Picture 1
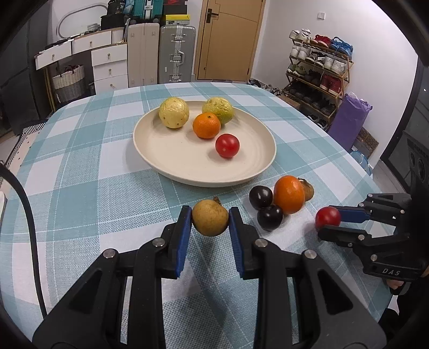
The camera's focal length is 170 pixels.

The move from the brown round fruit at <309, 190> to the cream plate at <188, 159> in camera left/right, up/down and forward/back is 17.1 cm left, 4.5 cm up and 4.2 cm forward.
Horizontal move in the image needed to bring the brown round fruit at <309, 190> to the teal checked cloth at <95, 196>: left.
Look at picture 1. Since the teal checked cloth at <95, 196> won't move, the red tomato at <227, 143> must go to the left in the image to meet it.
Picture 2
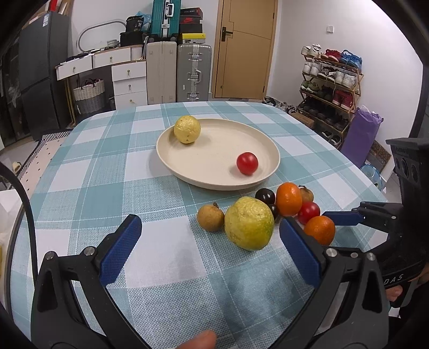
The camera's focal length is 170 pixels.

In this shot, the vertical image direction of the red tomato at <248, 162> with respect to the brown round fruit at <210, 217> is up.
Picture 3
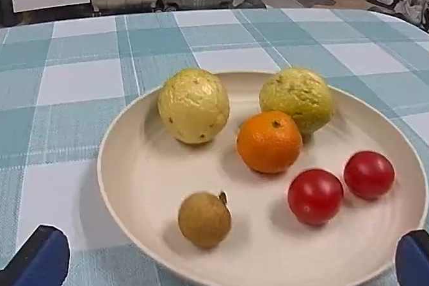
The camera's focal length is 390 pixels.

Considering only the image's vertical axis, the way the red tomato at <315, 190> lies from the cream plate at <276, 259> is up.
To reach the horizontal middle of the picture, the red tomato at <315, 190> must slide left.
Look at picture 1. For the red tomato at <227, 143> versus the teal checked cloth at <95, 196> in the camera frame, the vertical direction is up.
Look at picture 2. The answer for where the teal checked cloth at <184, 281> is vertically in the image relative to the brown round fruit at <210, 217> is down.
